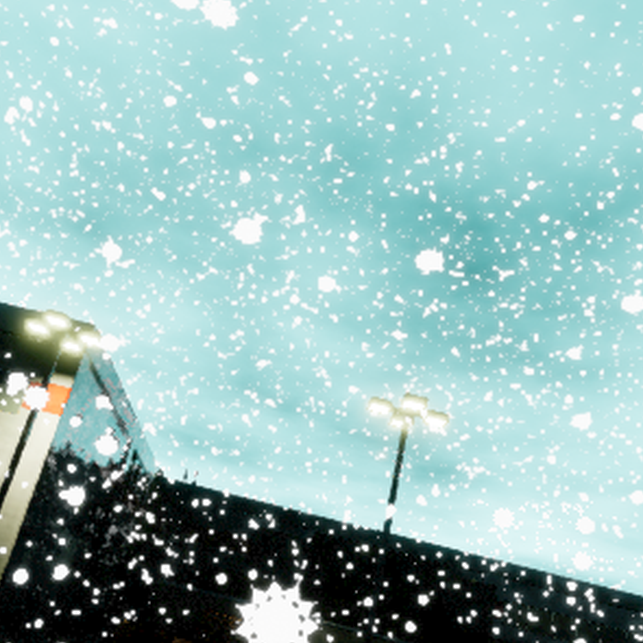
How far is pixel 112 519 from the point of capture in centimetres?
3321

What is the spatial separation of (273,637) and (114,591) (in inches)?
1591

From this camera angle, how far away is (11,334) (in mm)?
23521

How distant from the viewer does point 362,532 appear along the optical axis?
43152 millimetres

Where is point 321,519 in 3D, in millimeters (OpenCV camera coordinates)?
(-213, 12844, 43229)

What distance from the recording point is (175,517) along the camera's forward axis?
4240 cm

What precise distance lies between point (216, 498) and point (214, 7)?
43.7m

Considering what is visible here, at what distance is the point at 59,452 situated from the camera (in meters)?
23.5

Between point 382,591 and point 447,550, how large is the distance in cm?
1294

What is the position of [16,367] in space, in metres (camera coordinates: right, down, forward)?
(-10.59, 1.71, 23.03)

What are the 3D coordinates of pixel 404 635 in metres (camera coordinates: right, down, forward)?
(3.63, 14.51, 30.96)

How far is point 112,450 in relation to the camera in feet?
15.4

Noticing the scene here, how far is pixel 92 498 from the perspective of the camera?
2885 cm

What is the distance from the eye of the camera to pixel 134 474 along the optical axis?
35989 millimetres

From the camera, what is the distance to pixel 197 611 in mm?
26123
